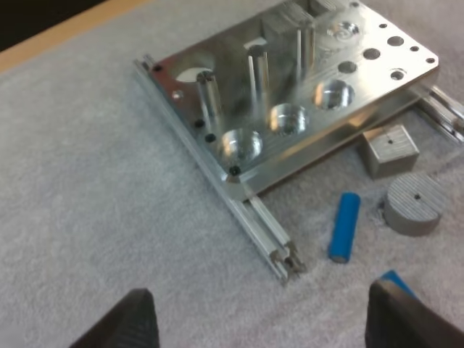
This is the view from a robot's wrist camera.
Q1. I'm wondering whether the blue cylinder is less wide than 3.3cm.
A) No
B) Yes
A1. B) Yes

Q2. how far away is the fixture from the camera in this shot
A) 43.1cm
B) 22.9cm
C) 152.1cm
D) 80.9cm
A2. A) 43.1cm

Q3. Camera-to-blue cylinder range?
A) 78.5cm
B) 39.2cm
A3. B) 39.2cm

